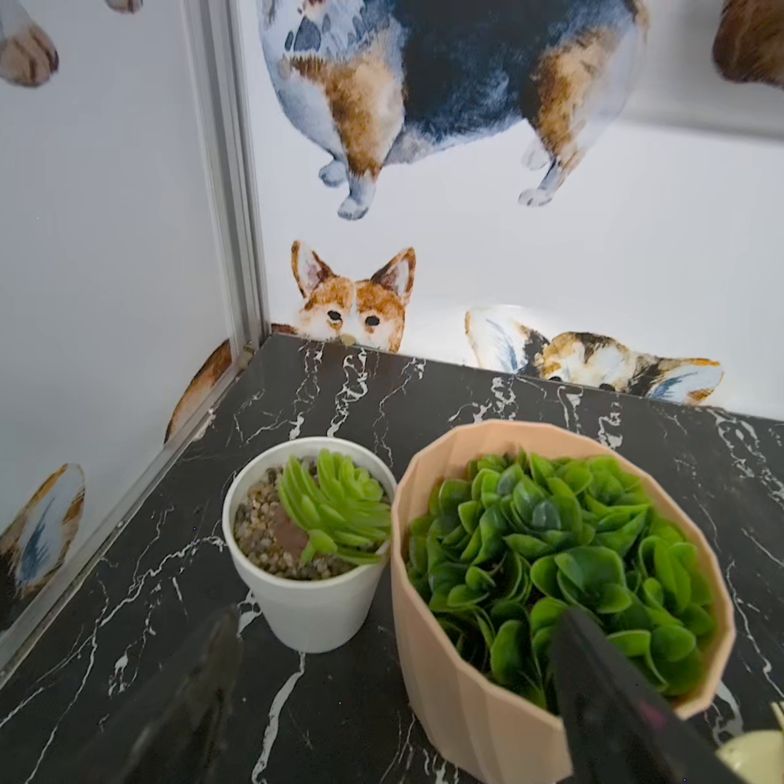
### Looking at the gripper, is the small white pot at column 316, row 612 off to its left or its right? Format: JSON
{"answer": "left"}

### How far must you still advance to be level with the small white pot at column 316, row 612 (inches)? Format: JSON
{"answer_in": 3.1}

